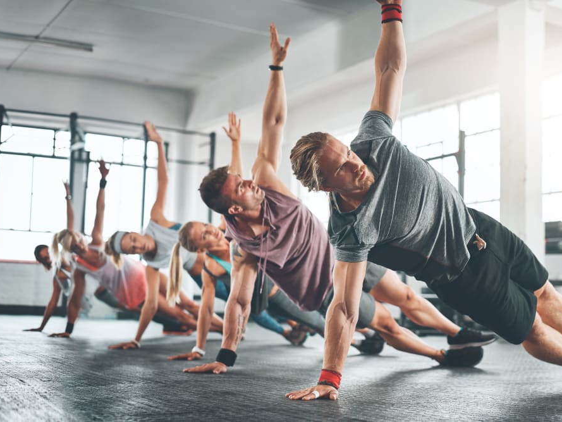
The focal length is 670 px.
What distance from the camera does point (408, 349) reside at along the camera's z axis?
3.18 m

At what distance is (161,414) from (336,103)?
27.2 feet

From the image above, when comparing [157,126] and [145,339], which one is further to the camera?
[157,126]

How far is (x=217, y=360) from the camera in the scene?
283 centimetres

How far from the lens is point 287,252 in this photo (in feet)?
9.12

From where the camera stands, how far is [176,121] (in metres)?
10.8

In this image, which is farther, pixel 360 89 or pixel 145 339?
pixel 360 89

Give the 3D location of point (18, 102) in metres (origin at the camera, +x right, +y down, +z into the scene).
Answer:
(-3.82, -1.58, 9.71)

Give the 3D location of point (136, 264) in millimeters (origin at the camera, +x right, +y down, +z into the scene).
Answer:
(-1207, 448, 5592)

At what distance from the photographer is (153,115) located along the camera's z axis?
1063 centimetres

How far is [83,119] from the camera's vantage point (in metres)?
10.1

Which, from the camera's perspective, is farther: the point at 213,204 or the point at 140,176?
the point at 140,176

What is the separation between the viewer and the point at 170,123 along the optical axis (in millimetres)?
10774

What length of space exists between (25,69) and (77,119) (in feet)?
3.34

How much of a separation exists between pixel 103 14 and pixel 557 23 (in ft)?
15.4

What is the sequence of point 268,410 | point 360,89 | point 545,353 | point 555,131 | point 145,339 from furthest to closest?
1. point 360,89
2. point 555,131
3. point 145,339
4. point 545,353
5. point 268,410

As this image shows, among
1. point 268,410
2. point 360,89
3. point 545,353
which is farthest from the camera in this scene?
point 360,89

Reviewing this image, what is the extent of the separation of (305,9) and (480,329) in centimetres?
372

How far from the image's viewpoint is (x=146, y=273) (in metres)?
4.31

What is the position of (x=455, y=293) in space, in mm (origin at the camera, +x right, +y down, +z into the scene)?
(575, 271, 2232)

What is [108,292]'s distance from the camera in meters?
5.88

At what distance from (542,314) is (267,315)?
109 inches

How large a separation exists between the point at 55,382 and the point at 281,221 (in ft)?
3.49
